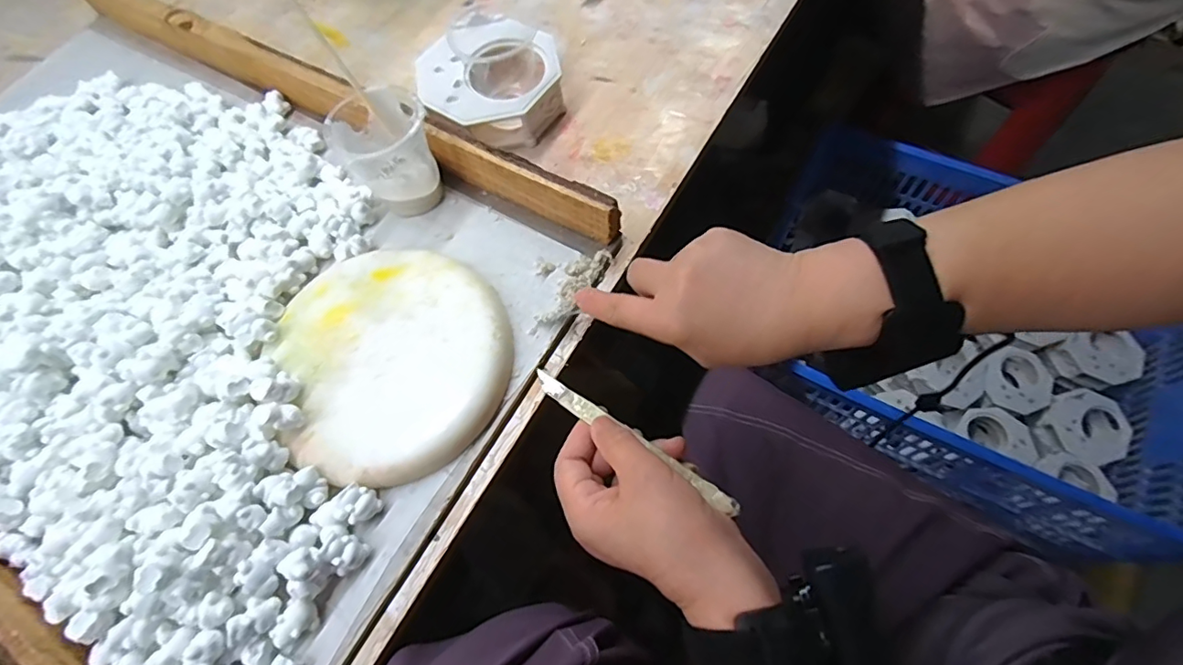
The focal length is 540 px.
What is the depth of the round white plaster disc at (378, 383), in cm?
35.8
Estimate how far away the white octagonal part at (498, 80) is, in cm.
45.5
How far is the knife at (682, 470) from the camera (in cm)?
33.0
